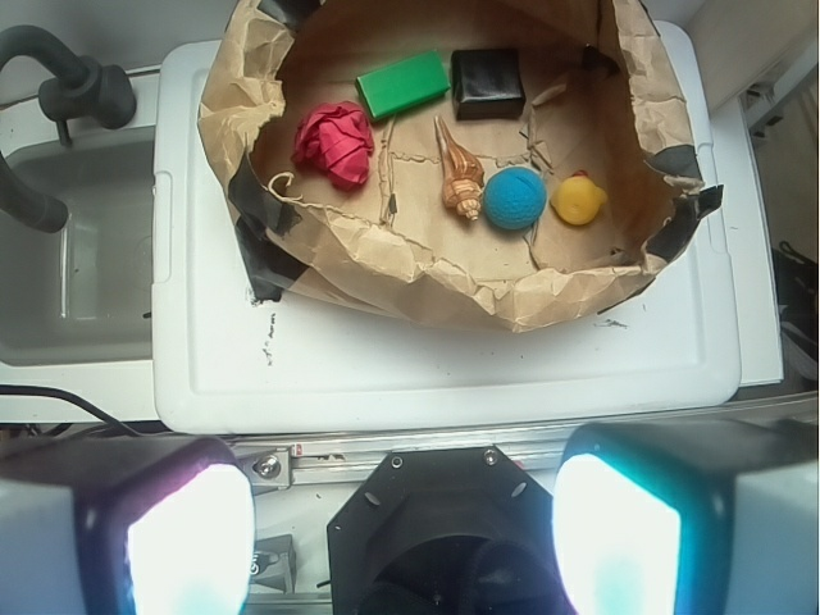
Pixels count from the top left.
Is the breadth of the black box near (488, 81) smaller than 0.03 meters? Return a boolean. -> false
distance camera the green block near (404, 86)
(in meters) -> 0.292
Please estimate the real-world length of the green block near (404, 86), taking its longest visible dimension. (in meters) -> 0.063
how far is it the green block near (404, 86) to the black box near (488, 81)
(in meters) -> 0.058
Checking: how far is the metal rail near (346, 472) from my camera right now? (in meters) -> 0.281
